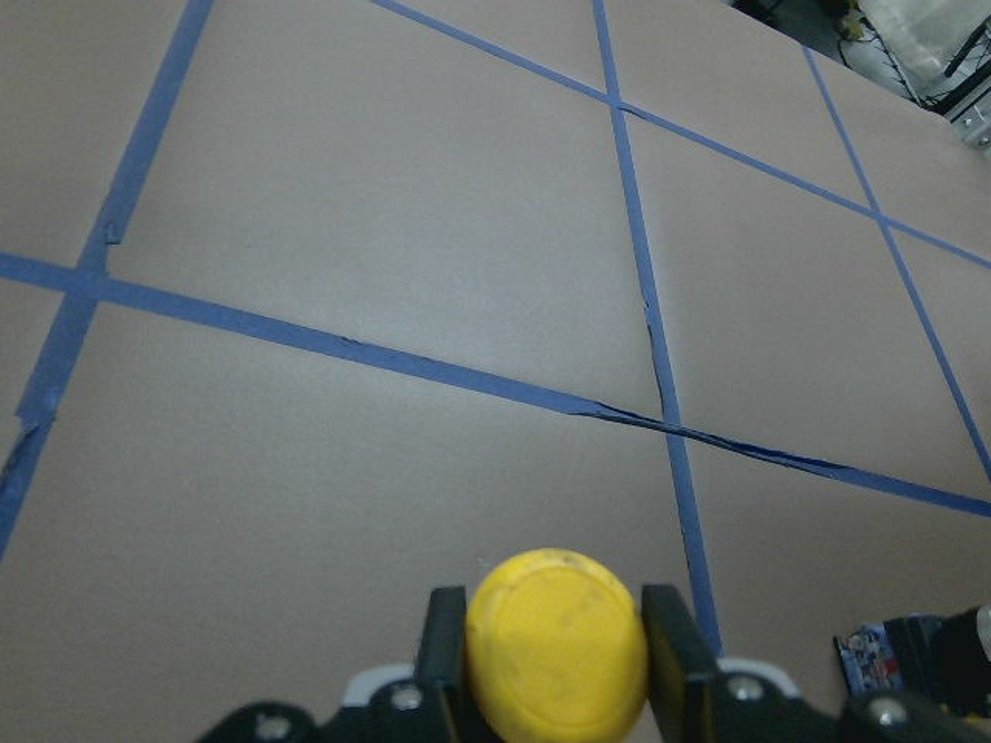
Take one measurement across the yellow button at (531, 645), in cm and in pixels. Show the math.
True size ≈ 3.5 cm
Edges: (466, 645), (646, 645)
Size in pixels = 646 - 466 = 180 px
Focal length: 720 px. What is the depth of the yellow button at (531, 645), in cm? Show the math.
Depth = focal length × true size / size in pixels = 720 × 3.5 / 180 = 14.0 cm
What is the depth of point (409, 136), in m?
0.350
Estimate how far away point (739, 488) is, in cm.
32.4
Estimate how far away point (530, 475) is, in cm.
27.7
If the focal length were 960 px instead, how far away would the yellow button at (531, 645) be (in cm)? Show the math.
Depth = focal length × true size / size in pixels = 960 × 3.5 / 180 = 18.7 cm
